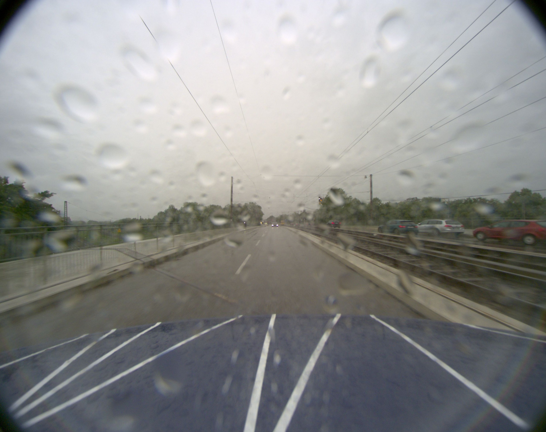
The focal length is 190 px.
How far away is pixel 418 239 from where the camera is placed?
40.1ft

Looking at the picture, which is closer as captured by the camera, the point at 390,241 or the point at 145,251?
the point at 145,251

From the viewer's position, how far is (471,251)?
799 centimetres

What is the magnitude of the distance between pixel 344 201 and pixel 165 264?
70110mm

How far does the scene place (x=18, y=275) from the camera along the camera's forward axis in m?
5.42

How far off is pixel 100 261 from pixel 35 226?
25122 mm

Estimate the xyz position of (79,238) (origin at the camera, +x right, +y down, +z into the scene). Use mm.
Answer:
(-8968, 908, 8823)

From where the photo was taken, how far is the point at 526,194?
4947cm

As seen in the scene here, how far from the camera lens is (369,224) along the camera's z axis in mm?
41816

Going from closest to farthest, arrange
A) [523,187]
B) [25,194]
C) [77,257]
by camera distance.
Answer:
[77,257] < [25,194] < [523,187]

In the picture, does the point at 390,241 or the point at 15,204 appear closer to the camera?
the point at 390,241

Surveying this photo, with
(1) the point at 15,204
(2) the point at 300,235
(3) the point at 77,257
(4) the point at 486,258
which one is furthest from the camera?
(1) the point at 15,204

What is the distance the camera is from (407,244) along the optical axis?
11.1 meters

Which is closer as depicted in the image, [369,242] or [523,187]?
[369,242]

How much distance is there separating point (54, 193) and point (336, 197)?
69.4 m

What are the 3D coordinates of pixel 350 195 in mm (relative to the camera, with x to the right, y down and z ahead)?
(29562, -8723, 73869)

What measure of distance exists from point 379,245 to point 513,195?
71987mm

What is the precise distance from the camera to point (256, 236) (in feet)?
57.7

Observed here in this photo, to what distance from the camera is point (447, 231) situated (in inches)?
626

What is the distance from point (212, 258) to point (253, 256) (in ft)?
5.87

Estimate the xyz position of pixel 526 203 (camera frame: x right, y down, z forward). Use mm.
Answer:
(64880, -3633, 49238)

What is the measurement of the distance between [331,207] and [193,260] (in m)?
67.2

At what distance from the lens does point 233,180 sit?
42.8 m
